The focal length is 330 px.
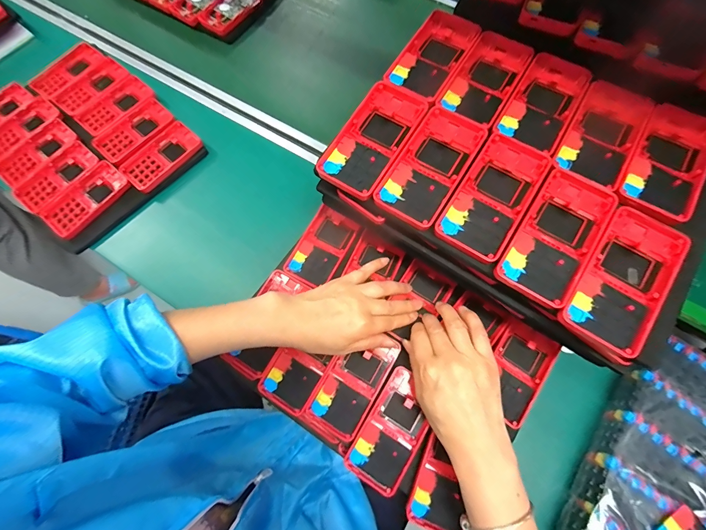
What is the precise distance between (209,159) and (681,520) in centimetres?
74.9

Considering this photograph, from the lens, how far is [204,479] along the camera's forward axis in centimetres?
35.1

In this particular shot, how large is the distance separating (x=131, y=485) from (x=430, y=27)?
558mm

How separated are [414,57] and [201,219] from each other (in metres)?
0.431

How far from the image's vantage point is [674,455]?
1.148 feet

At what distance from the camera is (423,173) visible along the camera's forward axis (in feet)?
1.044

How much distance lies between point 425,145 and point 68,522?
438mm

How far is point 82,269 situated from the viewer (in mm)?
1096

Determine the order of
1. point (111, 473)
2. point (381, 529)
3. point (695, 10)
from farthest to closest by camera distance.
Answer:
point (381, 529), point (695, 10), point (111, 473)

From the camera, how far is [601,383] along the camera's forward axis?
1.338 feet

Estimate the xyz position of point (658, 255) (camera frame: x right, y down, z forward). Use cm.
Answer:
(26.9, -0.9, 28.8)

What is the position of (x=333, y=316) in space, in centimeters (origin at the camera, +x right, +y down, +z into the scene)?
(-2.1, 5.5, 34.5)

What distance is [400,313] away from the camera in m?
0.389

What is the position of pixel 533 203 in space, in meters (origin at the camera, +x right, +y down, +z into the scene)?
(0.165, -0.056, 0.301)

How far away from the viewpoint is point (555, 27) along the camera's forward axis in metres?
0.363

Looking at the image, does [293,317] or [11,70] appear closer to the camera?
[293,317]

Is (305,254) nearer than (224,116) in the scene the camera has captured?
Yes

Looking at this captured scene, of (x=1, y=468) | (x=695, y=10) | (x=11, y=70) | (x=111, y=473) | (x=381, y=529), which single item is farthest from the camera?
(x=11, y=70)

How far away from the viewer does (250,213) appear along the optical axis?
62.6 centimetres

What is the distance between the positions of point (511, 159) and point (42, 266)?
1310 mm

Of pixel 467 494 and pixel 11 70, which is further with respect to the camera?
pixel 11 70

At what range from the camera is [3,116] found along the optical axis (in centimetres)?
56.7

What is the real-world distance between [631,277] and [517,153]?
152mm
